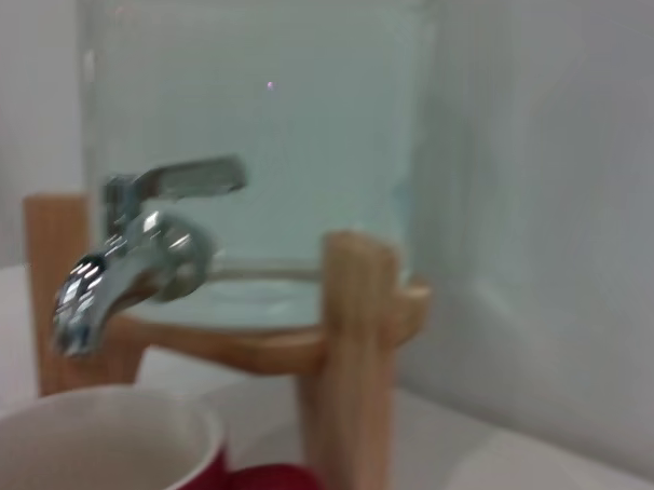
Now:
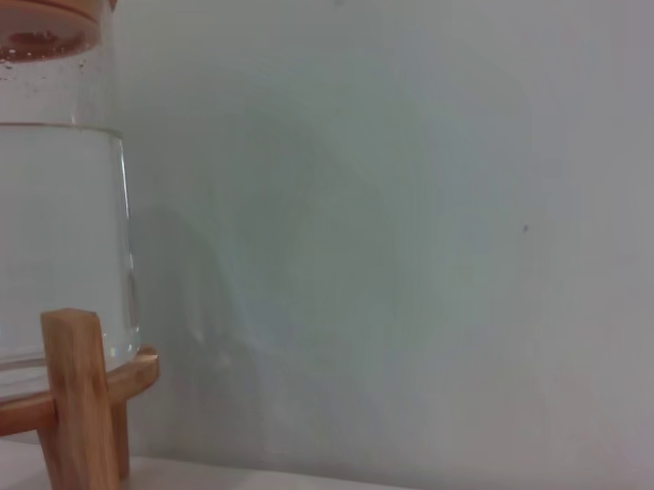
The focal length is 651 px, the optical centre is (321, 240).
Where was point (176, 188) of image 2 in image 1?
[453, 77]
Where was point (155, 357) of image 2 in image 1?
[423, 292]
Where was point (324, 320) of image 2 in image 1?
[632, 273]
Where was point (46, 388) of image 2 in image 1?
[311, 322]
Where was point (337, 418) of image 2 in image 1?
[623, 396]
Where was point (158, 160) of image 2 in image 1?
[435, 38]
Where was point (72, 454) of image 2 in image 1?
[340, 411]
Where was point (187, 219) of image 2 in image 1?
[460, 118]
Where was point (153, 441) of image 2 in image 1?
hidden
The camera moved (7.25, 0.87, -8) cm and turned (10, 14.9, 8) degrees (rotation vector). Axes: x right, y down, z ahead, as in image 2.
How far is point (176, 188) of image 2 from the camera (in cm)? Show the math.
In image 1: (453, 77)
Lens distortion: small
Corrected for the turn = (453, 77) rotated by (-10, -14.9, -8) degrees = (266, 191)
Disparity in x = 266 − 176 = 90 px
Pixels from centre = 266 − 321 = -55 px
Depth = (focal length × move right − pixels from centre × move ahead) ÷ disparity = (651 × 7.25 − (-55) × (-8)) ÷ 90 = (4719.75 − 440) ÷ 90 = 4279.75 ÷ 90 = 47.6 cm
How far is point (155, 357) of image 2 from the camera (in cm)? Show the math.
In image 1: (423, 292)
Lens distortion: small
Corrected for the turn = (423, 292) rotated by (-10, -14.9, -8) degrees = (268, 405)
Disparity in x = 268 − 155 = 113 px
Pixels from centre = 268 − 321 = -53 px
Depth = (focal length × move right − pixels from centre × move ahead) ÷ disparity = (651 × 7.25 − (-53) × (-8)) ÷ 113 = (4719.75 − 424) ÷ 113 = 4295.75 ÷ 113 = 38.0 cm
